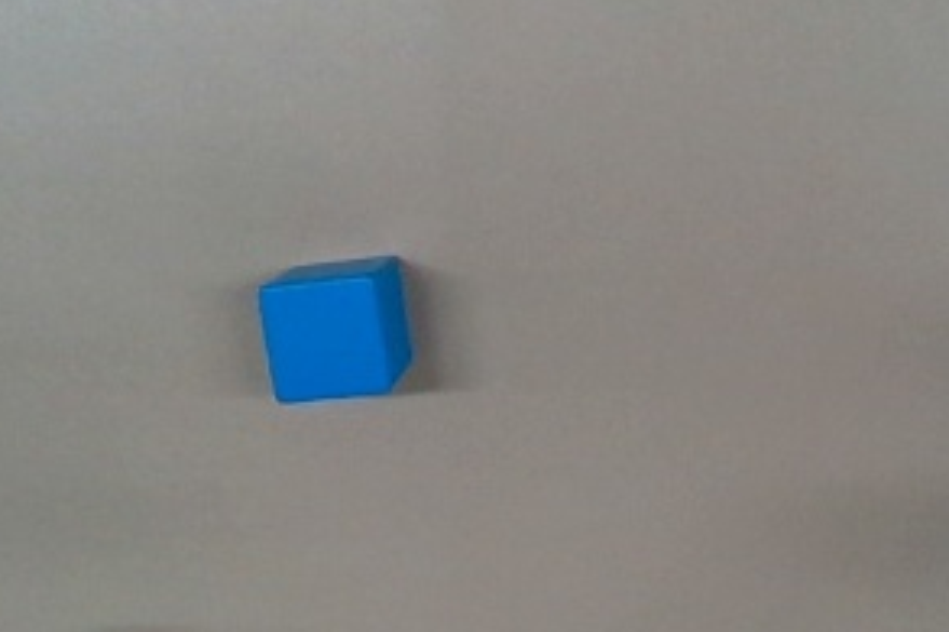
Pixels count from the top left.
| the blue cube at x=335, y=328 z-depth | 0.50 metres |
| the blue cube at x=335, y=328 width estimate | 0.06 metres |
